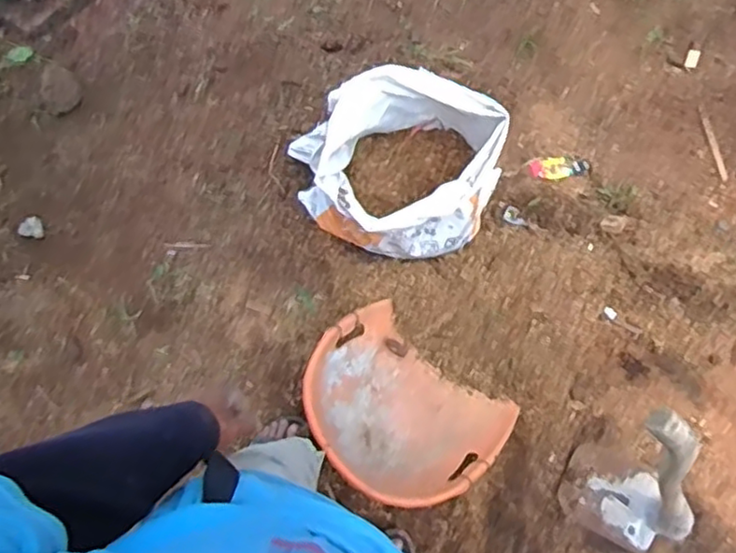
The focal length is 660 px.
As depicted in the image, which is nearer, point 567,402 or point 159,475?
point 159,475

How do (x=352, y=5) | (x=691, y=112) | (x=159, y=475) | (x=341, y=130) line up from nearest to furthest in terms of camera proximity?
(x=159, y=475)
(x=341, y=130)
(x=691, y=112)
(x=352, y=5)

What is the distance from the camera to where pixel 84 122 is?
62.95 inches

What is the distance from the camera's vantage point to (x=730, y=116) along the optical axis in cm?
154.1

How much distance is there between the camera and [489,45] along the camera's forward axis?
5.450 ft

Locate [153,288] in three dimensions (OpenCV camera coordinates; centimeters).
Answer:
(-47.4, 2.6, 146.3)

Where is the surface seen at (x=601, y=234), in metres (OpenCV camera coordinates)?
(0.502, -0.090, 1.425)

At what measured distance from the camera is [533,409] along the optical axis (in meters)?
1.342

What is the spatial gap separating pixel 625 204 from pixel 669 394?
0.417 m

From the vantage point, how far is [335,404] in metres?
1.369

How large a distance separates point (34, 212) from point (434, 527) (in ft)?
3.645

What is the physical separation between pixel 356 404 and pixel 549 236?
0.558 m

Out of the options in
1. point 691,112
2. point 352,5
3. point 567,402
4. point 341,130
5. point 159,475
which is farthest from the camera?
point 352,5

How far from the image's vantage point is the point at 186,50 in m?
1.699

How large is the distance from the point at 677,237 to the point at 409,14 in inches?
33.64

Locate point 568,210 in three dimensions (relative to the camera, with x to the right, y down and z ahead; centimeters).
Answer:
(44.2, -14.5, 146.1)

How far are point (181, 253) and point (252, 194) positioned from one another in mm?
209

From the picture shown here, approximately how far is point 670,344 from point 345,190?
2.462ft

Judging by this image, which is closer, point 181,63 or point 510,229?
point 510,229

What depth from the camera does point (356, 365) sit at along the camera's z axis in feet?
4.551

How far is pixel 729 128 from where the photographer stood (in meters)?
1.534

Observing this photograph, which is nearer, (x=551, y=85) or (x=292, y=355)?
(x=292, y=355)

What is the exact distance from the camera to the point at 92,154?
158.1 cm
